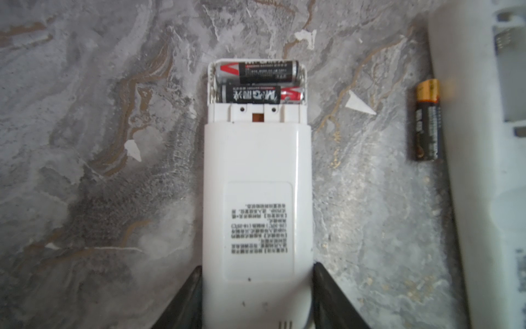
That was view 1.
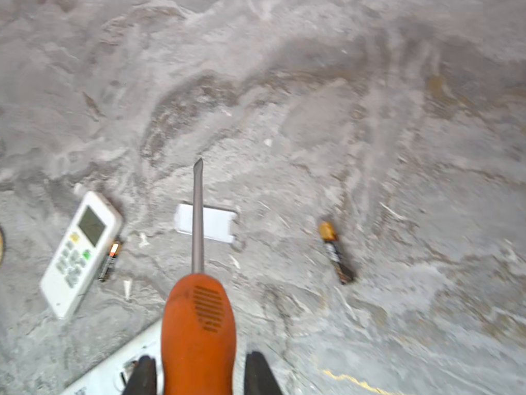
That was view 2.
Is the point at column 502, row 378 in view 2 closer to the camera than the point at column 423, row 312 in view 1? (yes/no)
no
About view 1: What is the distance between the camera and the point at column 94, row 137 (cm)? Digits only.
10.2
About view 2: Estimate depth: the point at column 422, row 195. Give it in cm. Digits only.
25.6
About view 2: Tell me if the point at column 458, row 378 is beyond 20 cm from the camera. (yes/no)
yes
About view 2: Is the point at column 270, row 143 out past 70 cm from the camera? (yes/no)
no
